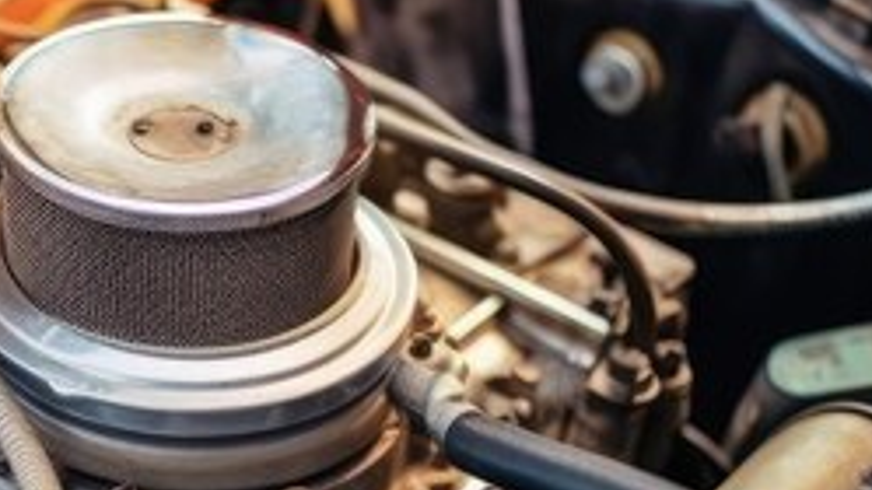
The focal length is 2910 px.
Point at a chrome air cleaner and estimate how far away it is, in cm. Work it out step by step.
Pixel: (187, 253)
Edge pixels: (99, 22), (271, 484)
Apparent size = √((271 - 99)² + (484 - 22)²) = 493 px
Real size ≈ 22.2 cm
Depth = focal length × real size / apparent size = 2910 × 22.2 / 493 = 131.0 cm
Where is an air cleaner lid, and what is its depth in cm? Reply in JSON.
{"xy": [180, 124], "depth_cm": 133.9}
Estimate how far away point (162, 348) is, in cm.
131.1
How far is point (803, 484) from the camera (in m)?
1.368
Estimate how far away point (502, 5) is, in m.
1.721
